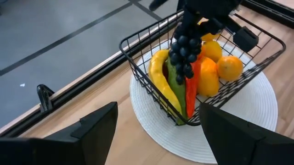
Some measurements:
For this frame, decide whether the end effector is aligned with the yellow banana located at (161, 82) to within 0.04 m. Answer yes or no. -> no
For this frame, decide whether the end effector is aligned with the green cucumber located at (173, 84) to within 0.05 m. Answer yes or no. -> no
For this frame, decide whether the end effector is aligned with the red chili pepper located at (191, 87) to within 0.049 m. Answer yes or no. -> no
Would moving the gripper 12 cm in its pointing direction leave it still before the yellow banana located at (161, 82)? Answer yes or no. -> yes
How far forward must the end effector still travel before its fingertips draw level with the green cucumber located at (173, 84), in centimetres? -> 22 cm
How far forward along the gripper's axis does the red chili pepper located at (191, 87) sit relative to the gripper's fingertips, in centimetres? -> 21 cm
